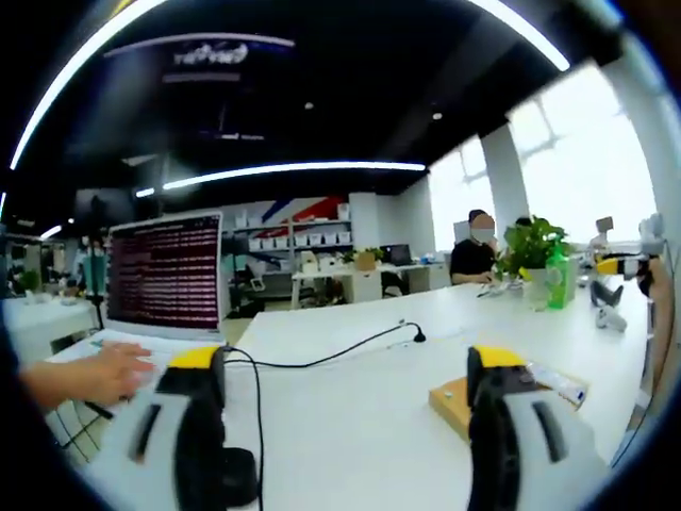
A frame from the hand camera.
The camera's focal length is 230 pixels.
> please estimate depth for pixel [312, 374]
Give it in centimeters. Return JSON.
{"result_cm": 43.7}
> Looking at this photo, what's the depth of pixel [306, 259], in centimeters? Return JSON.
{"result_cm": 327.0}
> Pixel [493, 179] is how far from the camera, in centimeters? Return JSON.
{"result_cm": 252.4}
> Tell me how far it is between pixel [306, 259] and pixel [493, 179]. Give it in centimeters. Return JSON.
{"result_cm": 298.8}
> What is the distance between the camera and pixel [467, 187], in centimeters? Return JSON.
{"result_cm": 316.4}
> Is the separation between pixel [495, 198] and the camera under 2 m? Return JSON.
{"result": false}
